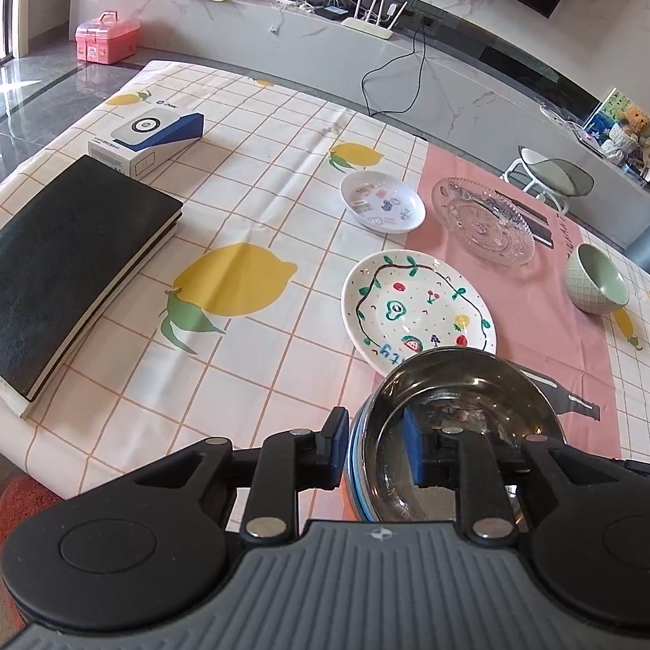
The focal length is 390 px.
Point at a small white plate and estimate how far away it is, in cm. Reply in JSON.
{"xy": [383, 203], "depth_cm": 41.6}
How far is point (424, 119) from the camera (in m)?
1.40
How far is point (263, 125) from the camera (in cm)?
43.2
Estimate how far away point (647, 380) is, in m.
0.45
